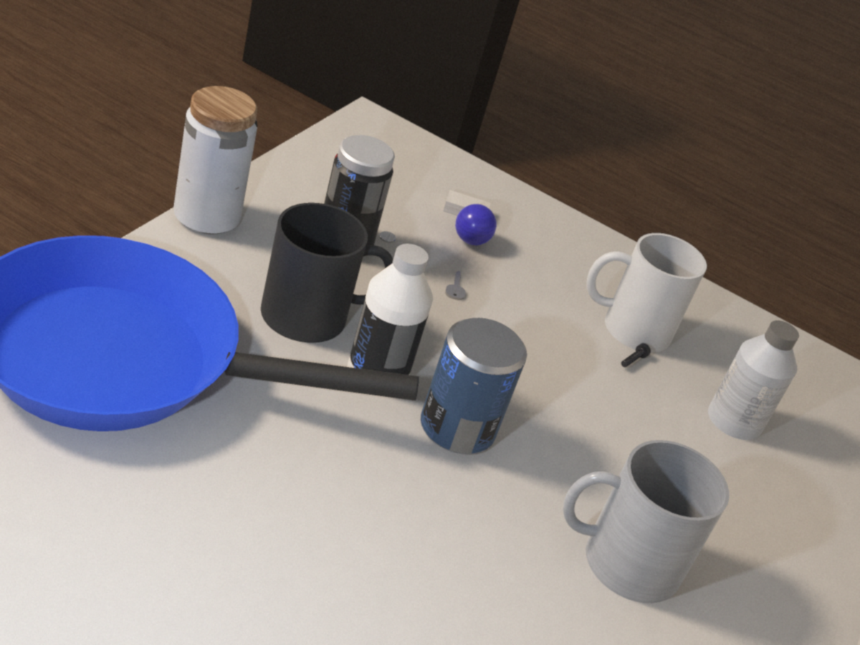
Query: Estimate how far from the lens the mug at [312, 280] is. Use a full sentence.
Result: The z-distance from the camera to the mug at [312, 280] is 116.0 cm.
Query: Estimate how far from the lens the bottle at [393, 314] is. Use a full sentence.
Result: The z-distance from the camera to the bottle at [393, 314] is 111.8 cm.
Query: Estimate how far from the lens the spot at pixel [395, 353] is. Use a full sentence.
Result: The z-distance from the camera to the spot at pixel [395, 353] is 114.7 cm.
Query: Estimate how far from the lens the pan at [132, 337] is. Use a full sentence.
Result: The z-distance from the camera to the pan at [132, 337] is 115.1 cm.
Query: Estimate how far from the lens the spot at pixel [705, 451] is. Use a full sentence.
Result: The z-distance from the camera to the spot at pixel [705, 451] is 123.0 cm.
